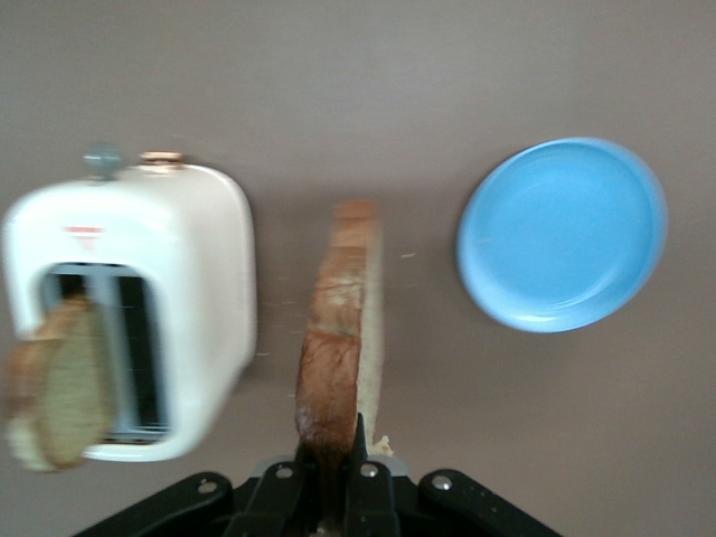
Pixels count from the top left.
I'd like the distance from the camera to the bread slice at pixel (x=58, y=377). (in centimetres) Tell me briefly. It's roughly 27.6 cm from the lens.
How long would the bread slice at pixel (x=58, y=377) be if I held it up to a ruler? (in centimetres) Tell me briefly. Maybe 10.1 cm.
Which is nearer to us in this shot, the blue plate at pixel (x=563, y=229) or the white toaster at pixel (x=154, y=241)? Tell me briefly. I'd say the white toaster.
